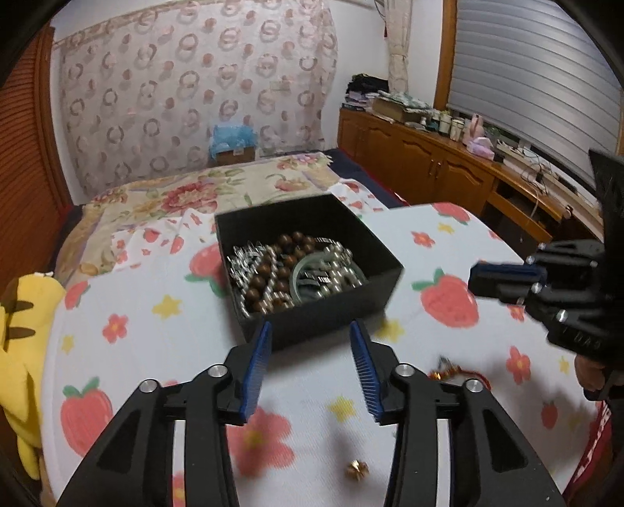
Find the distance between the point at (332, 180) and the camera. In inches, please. 43.1 inches
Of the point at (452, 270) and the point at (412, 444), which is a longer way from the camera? the point at (452, 270)
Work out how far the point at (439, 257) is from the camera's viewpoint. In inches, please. 11.0 inches
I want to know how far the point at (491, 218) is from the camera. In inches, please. 45.2 inches
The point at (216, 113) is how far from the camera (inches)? 59.2 inches
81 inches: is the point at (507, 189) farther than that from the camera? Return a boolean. false
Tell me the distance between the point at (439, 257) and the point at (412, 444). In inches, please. 10.9 inches
